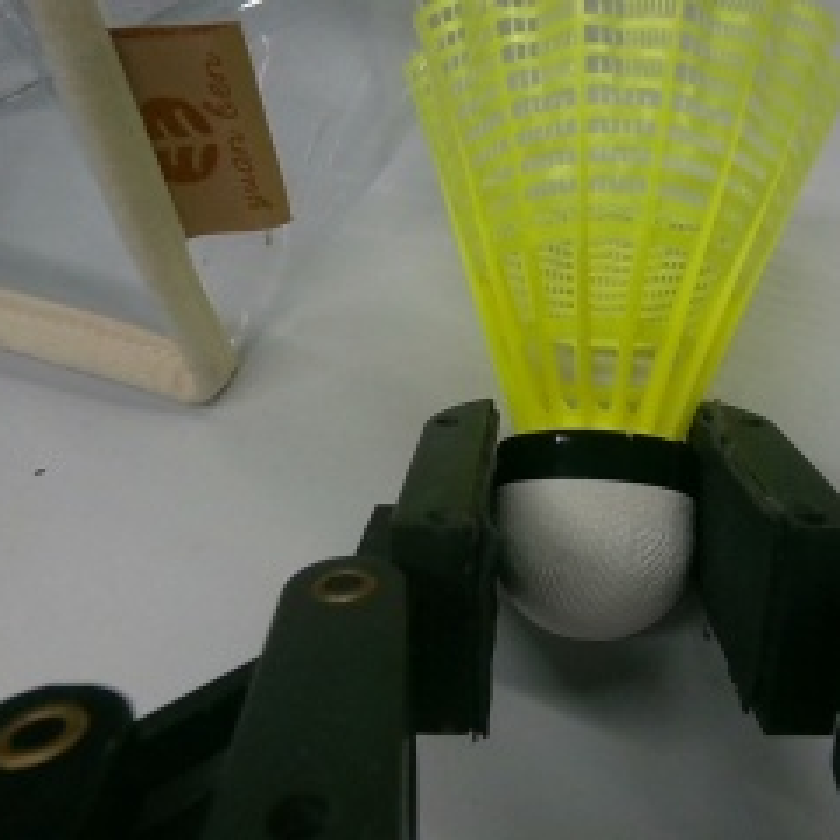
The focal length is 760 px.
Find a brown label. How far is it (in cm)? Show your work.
Position in the image: (197, 131)
Edges: (152, 141), (263, 108)
Span in pixels = √((263 - 152)² + (141 - 108)²) = 116 px
Physical span ≈ 1.7 cm
Depth = focal length × physical span / span in pixels = 760 × 1.7 / 116 = 11.1 cm
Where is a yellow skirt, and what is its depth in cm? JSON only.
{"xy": [628, 211], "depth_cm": 7.9}
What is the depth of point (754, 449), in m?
0.077
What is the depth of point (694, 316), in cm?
8.2
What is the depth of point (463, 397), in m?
0.129
